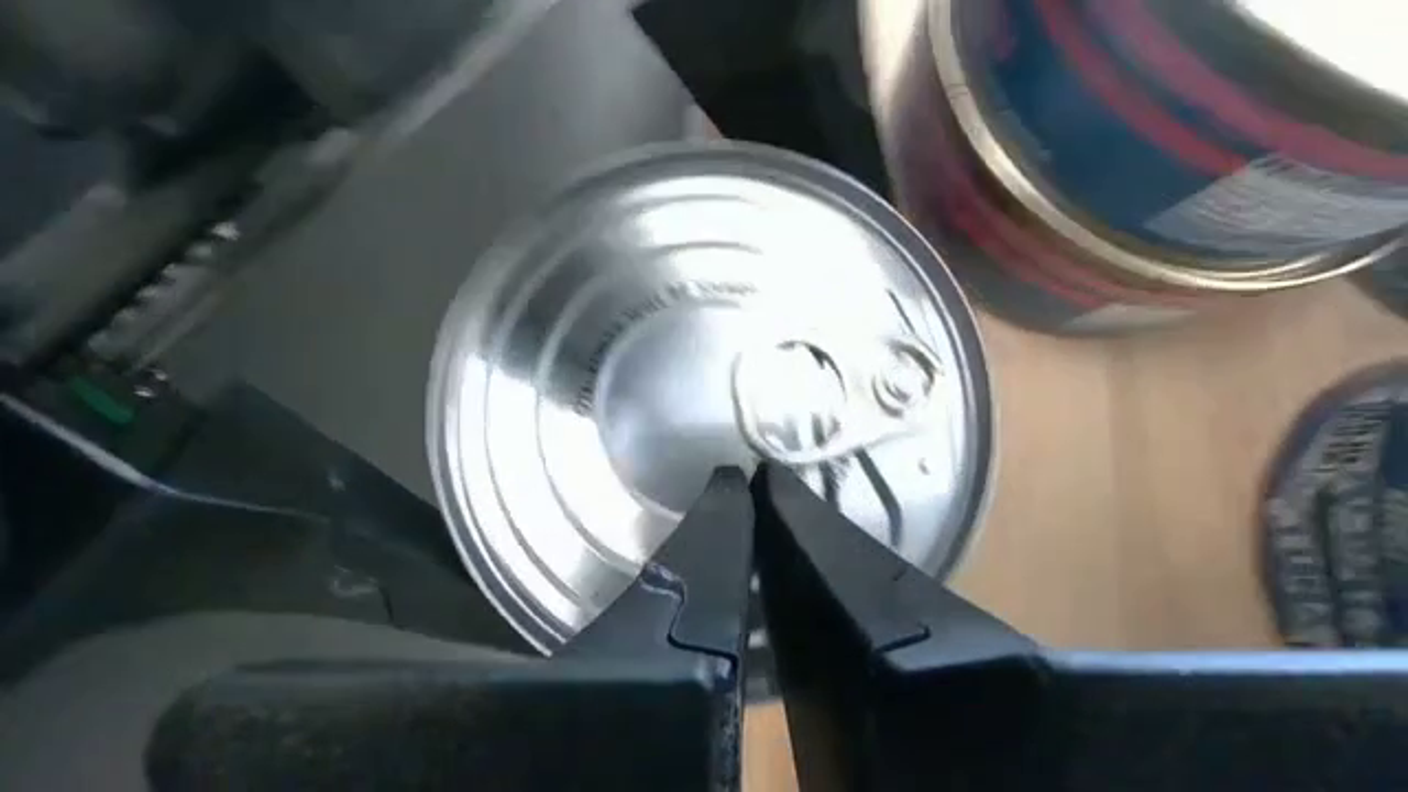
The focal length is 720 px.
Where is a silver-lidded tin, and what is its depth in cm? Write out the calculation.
Location: (716, 254)
Opposite edges: (430, 434), (974, 326)
Apparent span = sqrt((974 - 430)^2 + (434 - 326)^2) = 555 px
Real span ≈ 9.0 cm
Distance = focal length * real span / apparent span = 720 * 9.0 / 555 = 11.7 cm
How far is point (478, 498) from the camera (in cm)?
11.1
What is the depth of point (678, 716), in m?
0.035
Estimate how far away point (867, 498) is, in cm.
11.1
